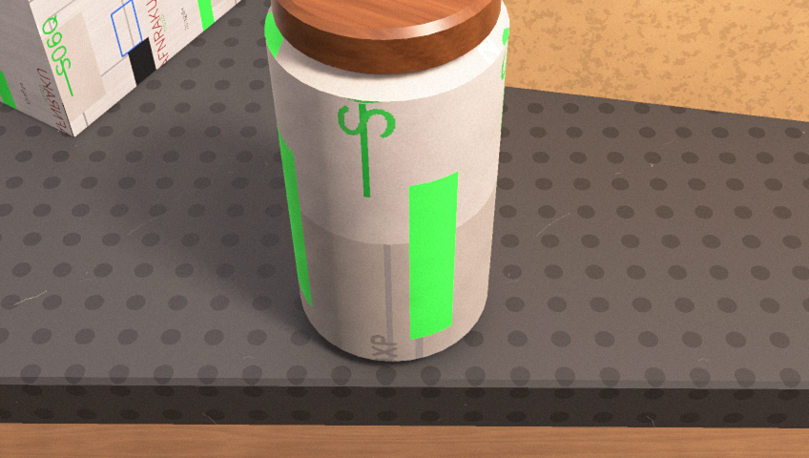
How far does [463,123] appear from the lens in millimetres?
284

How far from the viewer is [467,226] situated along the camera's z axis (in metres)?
0.320

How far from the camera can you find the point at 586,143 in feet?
1.443

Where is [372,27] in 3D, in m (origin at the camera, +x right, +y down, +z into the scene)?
(-0.008, -0.051, 0.258)

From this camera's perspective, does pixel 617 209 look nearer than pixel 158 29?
Yes

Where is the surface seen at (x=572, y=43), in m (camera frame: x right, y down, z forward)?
(0.073, -0.080, 0.441)

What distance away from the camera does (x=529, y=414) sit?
0.372 m

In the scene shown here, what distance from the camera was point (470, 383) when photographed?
1.179 ft

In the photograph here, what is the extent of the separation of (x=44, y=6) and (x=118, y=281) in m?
0.112

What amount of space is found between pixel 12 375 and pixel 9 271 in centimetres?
5.0

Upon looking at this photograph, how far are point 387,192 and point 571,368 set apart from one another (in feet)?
0.364

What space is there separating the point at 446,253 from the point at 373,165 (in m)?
0.049

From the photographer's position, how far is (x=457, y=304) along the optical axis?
1.136 ft

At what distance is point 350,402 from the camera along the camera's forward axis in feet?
1.206

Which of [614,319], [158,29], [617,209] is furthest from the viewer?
[158,29]

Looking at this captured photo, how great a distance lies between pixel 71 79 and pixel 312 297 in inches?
6.21

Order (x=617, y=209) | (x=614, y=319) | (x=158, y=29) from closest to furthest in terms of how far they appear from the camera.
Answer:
1. (x=614, y=319)
2. (x=617, y=209)
3. (x=158, y=29)

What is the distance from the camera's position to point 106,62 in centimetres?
44.3

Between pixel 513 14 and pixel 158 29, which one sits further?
pixel 158 29

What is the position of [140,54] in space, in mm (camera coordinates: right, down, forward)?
(-119, -79, 461)

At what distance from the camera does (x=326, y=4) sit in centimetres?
26.4

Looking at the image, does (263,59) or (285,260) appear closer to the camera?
(285,260)

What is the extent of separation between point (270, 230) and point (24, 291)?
9.6cm
